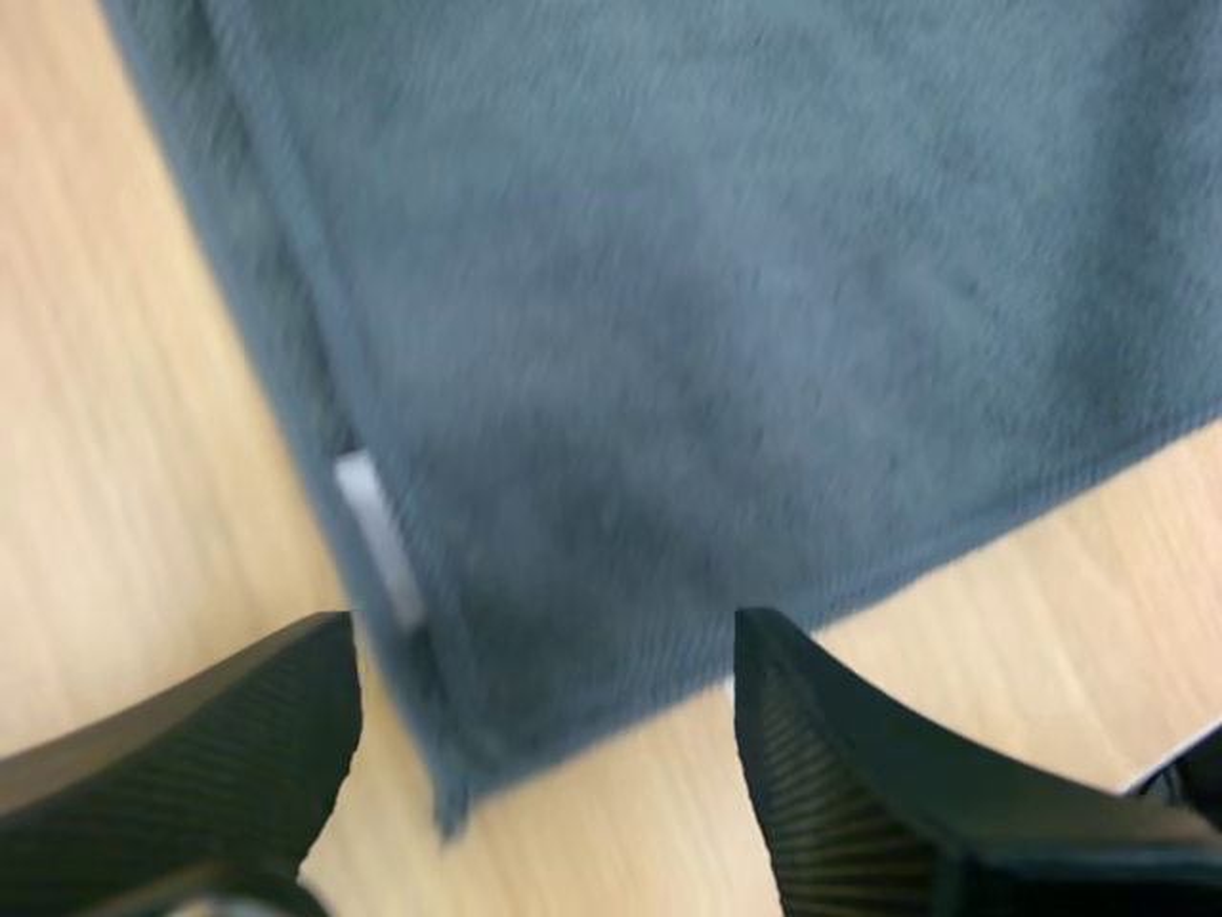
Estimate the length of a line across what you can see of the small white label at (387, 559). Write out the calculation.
True size ≈ 3.3 cm
Edge pixels: (347, 454), (413, 627)
Apparent size = √((413 − 347)² + (627 − 454)²) = 185 px
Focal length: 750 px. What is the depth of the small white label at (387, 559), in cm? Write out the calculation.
Depth = focal length × true size ÷ apparent size = 750 × 3.3 ÷ 185 = 13.4 cm
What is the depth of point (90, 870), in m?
0.063
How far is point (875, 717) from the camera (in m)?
0.079
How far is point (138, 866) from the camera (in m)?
0.069
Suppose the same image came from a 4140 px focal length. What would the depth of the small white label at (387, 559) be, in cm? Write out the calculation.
Depth = focal length × true size ÷ apparent size = 4140 × 3.3 ÷ 185 = 73.8 cm
